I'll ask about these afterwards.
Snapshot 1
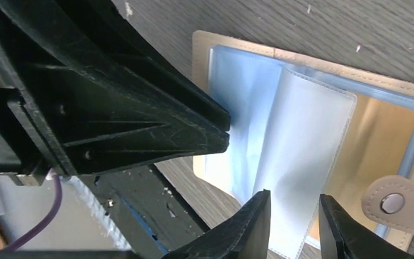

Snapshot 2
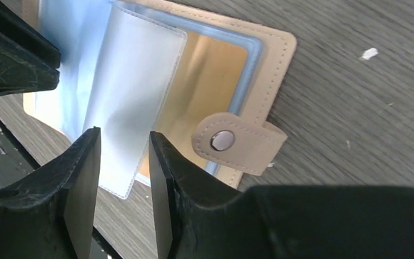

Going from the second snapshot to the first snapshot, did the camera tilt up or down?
up

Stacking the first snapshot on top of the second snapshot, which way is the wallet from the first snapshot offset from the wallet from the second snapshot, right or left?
right

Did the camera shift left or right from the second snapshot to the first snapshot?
left

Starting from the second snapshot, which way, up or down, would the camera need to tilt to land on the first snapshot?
up

